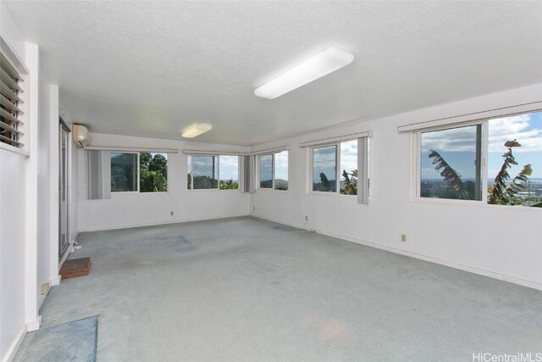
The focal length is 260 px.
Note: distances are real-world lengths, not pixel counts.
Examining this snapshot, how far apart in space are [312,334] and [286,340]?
0.65ft

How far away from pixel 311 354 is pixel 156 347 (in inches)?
40.6

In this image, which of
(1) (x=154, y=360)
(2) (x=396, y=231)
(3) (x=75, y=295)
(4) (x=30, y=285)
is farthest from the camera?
(2) (x=396, y=231)

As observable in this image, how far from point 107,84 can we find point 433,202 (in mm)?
4207

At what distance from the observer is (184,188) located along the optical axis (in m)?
6.64

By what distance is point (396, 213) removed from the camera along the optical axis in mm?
3971

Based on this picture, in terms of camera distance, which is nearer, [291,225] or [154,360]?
[154,360]

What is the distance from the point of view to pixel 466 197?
3.33m

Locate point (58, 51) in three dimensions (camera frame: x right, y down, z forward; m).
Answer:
(-1.67, -1.02, 2.07)

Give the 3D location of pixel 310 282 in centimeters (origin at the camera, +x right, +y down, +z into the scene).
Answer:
(42, 110, 283)

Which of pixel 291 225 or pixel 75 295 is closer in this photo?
pixel 75 295

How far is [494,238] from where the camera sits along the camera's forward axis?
2986 mm

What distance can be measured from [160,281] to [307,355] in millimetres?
1888

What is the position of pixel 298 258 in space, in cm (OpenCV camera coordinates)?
(38, 109, 366)

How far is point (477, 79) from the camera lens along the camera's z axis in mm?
2531

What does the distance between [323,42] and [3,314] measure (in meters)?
2.67

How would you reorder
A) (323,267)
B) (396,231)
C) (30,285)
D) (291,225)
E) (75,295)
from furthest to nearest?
(291,225), (396,231), (323,267), (75,295), (30,285)

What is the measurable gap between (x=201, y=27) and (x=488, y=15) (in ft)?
5.69

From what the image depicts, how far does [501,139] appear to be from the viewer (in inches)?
121

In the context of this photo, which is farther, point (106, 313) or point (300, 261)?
point (300, 261)

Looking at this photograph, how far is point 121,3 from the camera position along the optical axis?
58.0 inches

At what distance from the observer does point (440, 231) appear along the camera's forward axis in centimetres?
346

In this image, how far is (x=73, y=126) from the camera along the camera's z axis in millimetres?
4445
